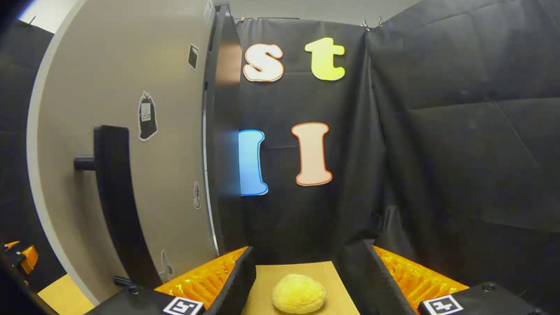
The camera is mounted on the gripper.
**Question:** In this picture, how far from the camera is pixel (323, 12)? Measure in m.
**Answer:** Approx. 1.006 m.

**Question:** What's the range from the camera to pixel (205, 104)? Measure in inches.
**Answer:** Approx. 15.6 in.

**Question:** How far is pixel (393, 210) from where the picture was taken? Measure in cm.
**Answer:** Approx. 85.3 cm.

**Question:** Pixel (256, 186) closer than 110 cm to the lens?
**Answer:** Yep.

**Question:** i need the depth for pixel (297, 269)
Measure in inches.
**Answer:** Approx. 30.2 in.

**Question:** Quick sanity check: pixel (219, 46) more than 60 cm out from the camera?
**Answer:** Nope.

